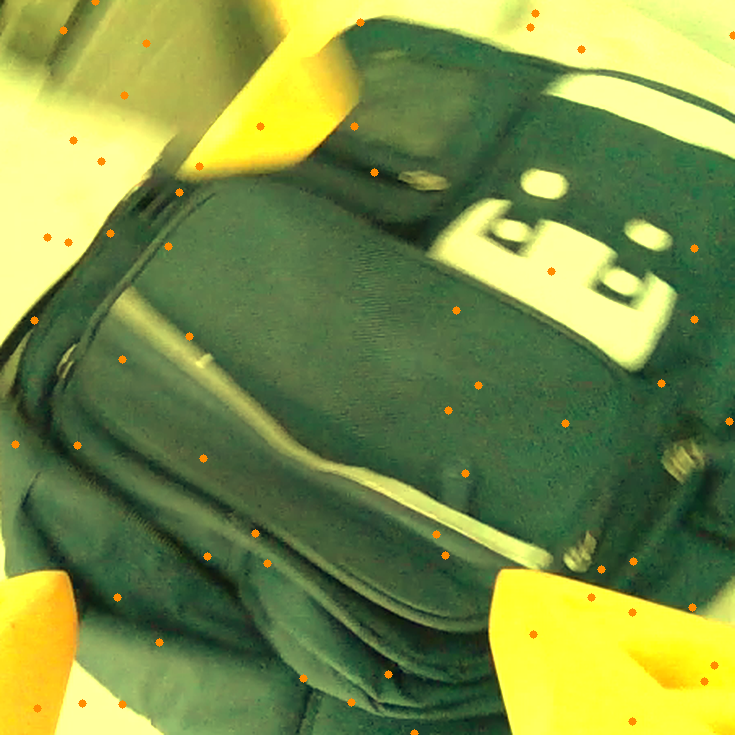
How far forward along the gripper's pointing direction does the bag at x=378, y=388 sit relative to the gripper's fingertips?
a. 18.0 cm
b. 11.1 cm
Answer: a. 18.0 cm
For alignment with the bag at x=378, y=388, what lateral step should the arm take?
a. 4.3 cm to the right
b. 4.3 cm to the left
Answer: a. 4.3 cm to the right
